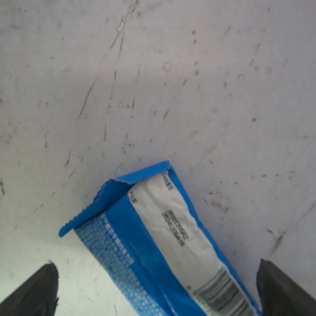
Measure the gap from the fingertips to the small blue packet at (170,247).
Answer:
1.4 centimetres.
